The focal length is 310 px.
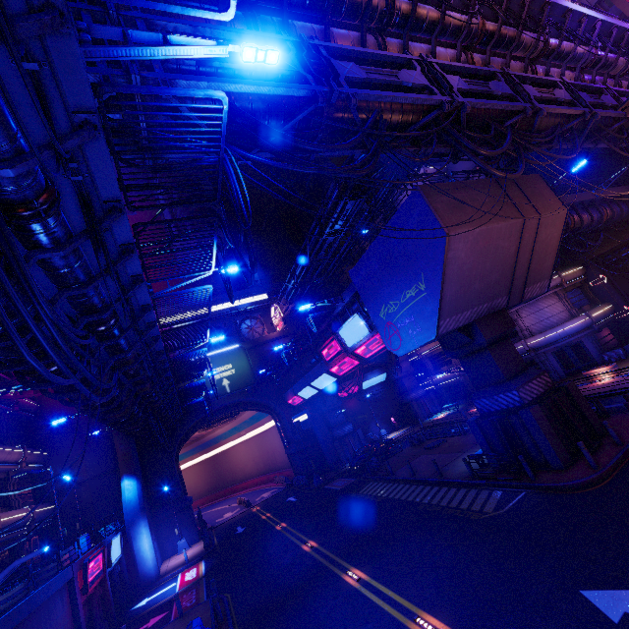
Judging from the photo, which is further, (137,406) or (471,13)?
(137,406)

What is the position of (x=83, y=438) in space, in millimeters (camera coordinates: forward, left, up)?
(31047, 22849, -12273)

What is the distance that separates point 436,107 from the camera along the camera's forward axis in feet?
37.6

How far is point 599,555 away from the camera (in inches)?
345

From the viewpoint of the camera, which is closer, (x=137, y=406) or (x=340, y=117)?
(x=340, y=117)

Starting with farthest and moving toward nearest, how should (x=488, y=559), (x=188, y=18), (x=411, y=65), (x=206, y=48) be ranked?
(x=411, y=65) → (x=488, y=559) → (x=188, y=18) → (x=206, y=48)

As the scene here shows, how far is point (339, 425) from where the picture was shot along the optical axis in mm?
39344

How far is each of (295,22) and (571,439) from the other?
20152 millimetres

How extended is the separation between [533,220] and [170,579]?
113 feet

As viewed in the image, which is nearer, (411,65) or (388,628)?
(388,628)

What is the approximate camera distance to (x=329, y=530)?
1950 cm

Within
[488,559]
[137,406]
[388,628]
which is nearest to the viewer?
[388,628]

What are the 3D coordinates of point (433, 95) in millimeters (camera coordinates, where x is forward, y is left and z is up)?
(10586, -4019, 7361)

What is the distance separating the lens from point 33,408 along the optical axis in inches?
1167

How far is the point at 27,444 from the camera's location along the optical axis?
2900 centimetres

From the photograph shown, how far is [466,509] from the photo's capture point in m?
14.5

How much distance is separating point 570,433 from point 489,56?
57.5 ft

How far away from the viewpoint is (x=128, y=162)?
6.56 metres

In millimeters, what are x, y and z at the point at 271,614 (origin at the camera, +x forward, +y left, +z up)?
(13148, 1787, -12553)

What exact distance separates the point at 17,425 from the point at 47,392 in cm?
2628

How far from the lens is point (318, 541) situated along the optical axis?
18578mm

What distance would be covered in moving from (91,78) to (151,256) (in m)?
4.30

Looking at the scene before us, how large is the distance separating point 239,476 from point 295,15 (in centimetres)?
6165
